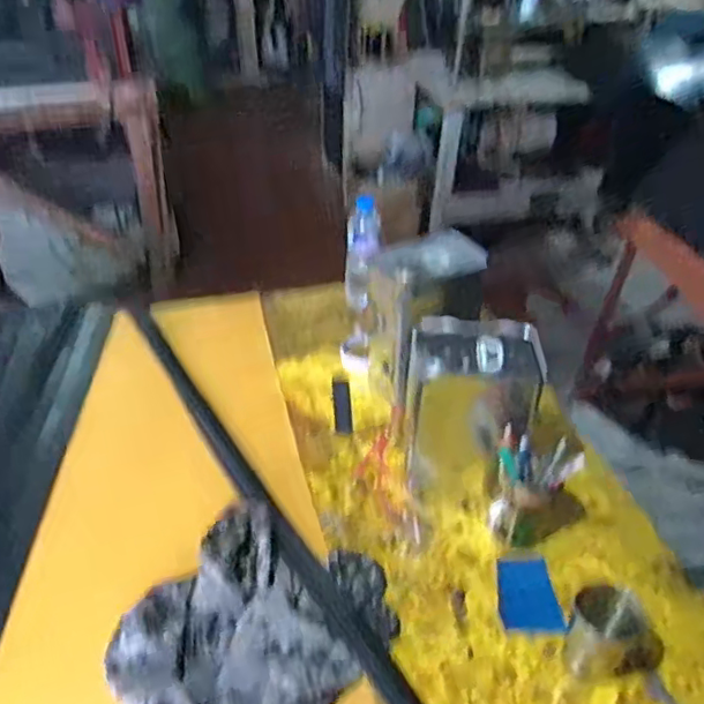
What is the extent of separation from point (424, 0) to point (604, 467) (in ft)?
7.318

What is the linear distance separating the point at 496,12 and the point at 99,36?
1.250 m

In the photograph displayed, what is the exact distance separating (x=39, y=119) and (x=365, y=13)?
1251mm

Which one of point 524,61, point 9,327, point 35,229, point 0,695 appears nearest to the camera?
point 0,695

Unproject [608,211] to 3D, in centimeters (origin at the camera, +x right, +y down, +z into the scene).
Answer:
(97.6, -52.9, 264.3)

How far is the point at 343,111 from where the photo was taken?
277.9cm

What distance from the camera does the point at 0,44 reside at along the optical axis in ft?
7.918

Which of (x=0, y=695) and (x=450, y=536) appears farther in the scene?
(x=450, y=536)

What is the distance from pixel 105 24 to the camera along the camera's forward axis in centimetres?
206.2

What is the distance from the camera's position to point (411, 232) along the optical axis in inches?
104.85

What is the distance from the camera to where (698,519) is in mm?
1539

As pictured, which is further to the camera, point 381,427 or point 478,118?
point 478,118

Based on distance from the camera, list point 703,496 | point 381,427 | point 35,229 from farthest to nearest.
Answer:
point 35,229
point 703,496
point 381,427

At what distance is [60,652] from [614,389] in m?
1.472

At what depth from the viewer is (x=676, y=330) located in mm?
1605

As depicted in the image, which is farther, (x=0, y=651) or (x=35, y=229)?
(x=35, y=229)

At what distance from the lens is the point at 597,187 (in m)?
2.527

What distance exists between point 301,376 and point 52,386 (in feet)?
1.372

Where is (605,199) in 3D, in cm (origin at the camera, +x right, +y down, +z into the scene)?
(94.0, -56.4, 258.2)

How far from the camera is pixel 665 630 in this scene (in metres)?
0.764

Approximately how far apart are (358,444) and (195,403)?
0.267m

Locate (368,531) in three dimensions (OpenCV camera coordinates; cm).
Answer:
(2.1, 24.1, 88.0)

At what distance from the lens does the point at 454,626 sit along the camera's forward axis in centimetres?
76.6
